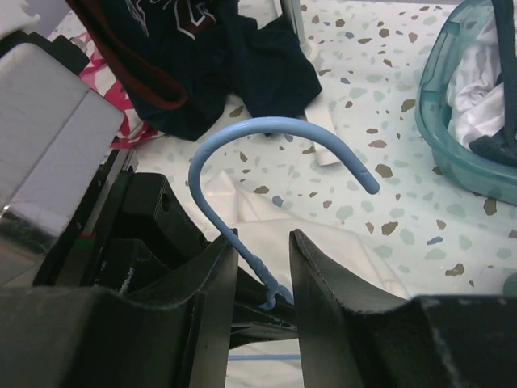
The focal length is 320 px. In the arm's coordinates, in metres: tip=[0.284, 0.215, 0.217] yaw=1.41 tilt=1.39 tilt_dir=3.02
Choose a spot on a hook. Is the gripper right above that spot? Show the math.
Hook: at (284, 125)
Going straight down, the gripper lands at: (307, 311)
Offset right in the picture ≈ 0.022 m, after correcting for the viewing angle (in raw pixels, the point is left of the landing spot)
Offset up in the picture ≈ 0.002 m
Picture right, in the arm's axes = (cos(yaw), sin(yaw)) = (cos(1.41), sin(1.41)) = (0.160, 0.987)
Picture up, in the arm's axes = (-sin(yaw), cos(yaw)) = (-0.987, 0.160)
Move = offset right × picture right + offset up × picture up = 0.022 × (0.160, 0.987) + 0.002 × (-0.987, 0.160) = (0.002, 0.022) m
Target = tip + move = (0.284, 0.215) + (0.002, 0.022) = (0.286, 0.237) m
Distance to move = √(0.002² + 0.022²) = 0.022 m
Lined up (within 0.02 m)? 0.022 ≥ 0.02, so no
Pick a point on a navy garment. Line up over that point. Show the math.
Navy garment: at (180, 54)
Going straight down, the gripper lands at: (307, 311)
Offset right in the picture ≈ -0.134 m
Offset up in the picture ≈ 0.302 m
Picture right, in the arm's axes = (cos(yaw), sin(yaw)) = (cos(1.41), sin(1.41)) = (0.160, 0.987)
Picture up, in the arm's axes = (-sin(yaw), cos(yaw)) = (-0.987, 0.160)
Move = offset right × picture right + offset up × picture up = -0.134 × (0.160, 0.987) + 0.302 × (-0.987, 0.160) = (-0.320, -0.084) m
Target = tip + move = (0.284, 0.215) + (-0.320, -0.084) = (-0.036, 0.131) m
Distance to move = √((-0.320)² + (-0.084)²) = 0.331 m
Lined up before moving (within 0.02 m)? 0.331 ≥ 0.02, so no
